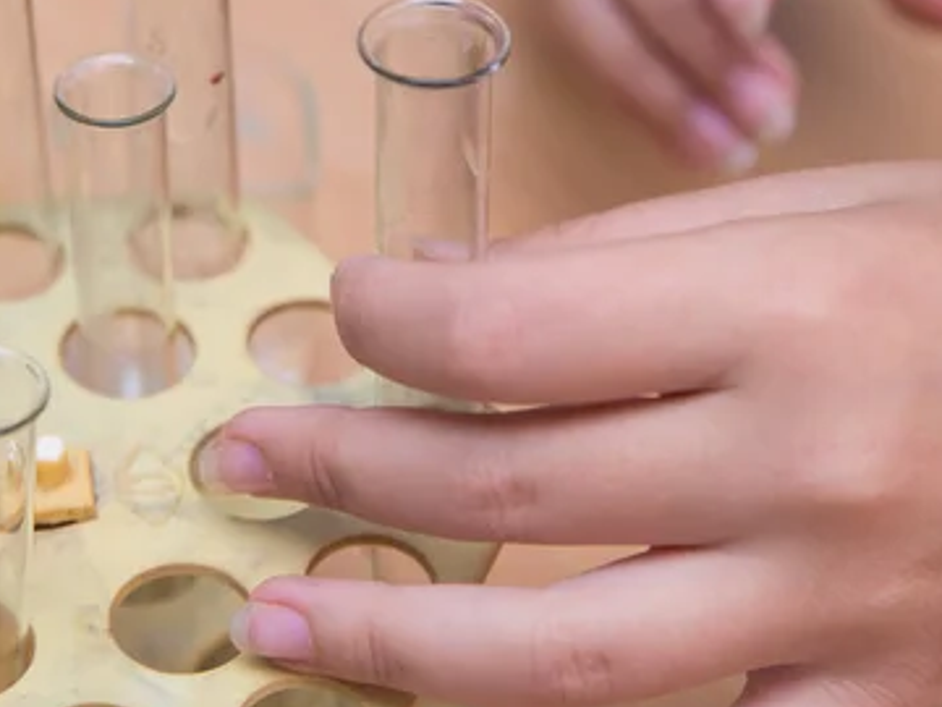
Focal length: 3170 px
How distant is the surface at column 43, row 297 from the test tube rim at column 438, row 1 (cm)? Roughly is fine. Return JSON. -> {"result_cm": 8}
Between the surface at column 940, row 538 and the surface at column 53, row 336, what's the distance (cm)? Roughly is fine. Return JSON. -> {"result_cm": 13}
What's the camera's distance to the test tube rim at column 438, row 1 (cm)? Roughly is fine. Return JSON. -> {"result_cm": 42}
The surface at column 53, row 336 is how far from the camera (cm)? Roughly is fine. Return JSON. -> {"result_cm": 45}
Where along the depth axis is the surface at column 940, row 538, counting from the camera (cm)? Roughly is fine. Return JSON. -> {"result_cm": 40}
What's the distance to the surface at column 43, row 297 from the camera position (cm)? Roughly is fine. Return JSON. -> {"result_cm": 46}
